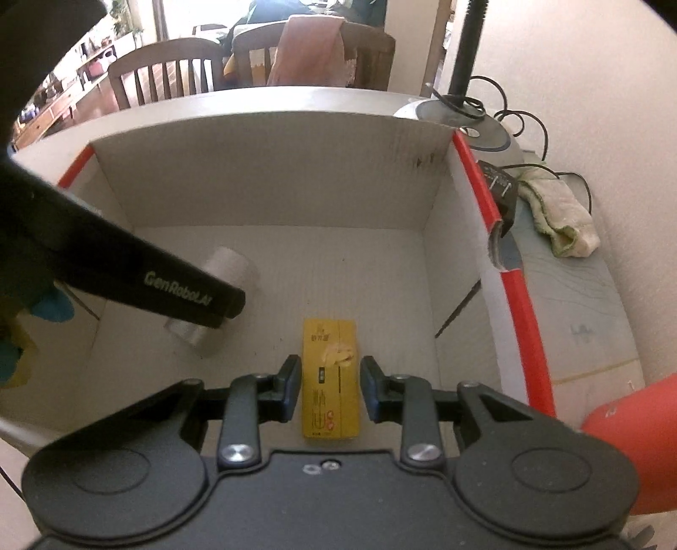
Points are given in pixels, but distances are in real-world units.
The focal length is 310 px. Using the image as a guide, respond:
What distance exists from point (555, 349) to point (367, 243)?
0.185 m

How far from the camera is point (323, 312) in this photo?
222mm

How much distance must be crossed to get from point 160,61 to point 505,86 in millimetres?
921

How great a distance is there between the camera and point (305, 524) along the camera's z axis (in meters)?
0.039

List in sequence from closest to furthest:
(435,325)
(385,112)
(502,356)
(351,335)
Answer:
(502,356) < (351,335) < (435,325) < (385,112)

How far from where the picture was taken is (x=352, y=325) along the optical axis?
18.3 cm

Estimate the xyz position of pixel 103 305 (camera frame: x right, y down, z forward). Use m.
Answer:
(-0.185, 0.014, 0.208)

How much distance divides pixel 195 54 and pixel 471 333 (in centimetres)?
93.2

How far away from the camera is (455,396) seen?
0.087 metres

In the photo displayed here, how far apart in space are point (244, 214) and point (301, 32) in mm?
725

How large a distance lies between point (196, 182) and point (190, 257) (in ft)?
0.204

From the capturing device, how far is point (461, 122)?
1.059 feet

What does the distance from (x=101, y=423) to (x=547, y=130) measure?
2.035 feet

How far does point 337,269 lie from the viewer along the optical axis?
241 mm

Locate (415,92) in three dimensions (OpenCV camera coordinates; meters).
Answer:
(0.553, -1.286, 1.725)

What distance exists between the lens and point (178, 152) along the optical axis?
0.194 m

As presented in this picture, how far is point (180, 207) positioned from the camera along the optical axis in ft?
0.783

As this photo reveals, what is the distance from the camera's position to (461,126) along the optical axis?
318mm

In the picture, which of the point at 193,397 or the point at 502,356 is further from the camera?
the point at 502,356

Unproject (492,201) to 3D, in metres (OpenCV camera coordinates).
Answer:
(0.082, -0.044, 0.142)

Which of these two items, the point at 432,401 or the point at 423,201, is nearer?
the point at 432,401

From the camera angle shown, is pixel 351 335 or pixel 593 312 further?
pixel 593 312

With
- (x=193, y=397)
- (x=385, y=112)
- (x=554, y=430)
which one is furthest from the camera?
(x=385, y=112)
